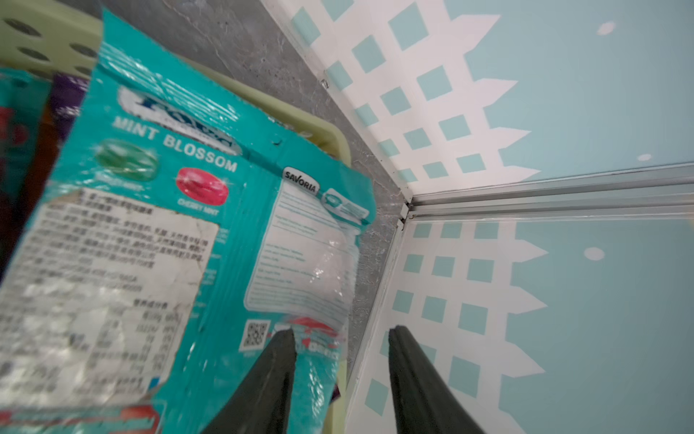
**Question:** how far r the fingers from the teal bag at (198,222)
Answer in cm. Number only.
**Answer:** 7.3

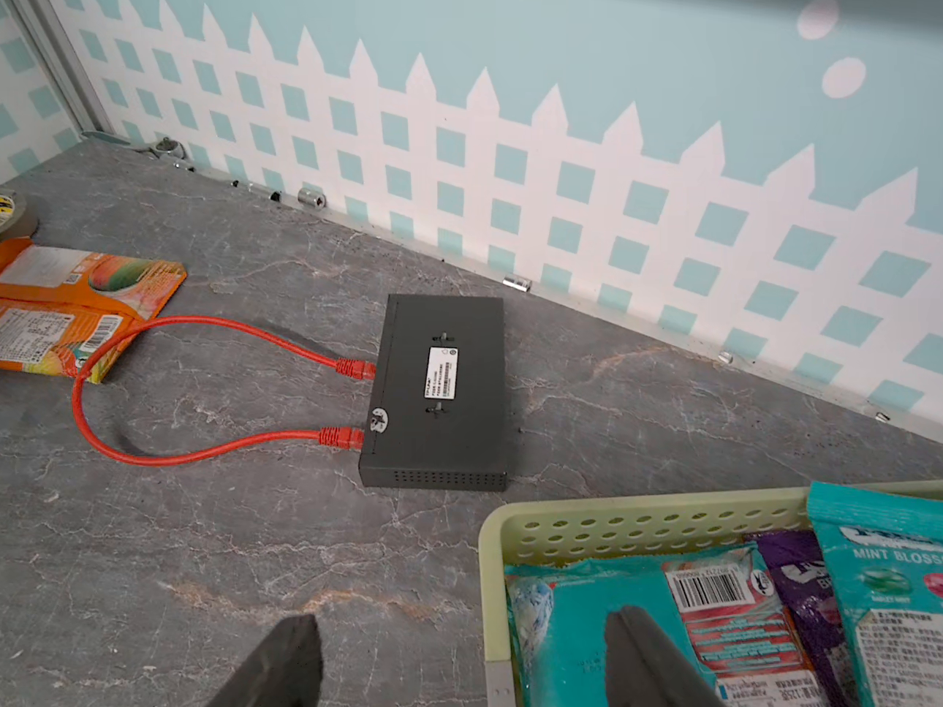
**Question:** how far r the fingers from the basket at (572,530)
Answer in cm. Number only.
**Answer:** 17.9

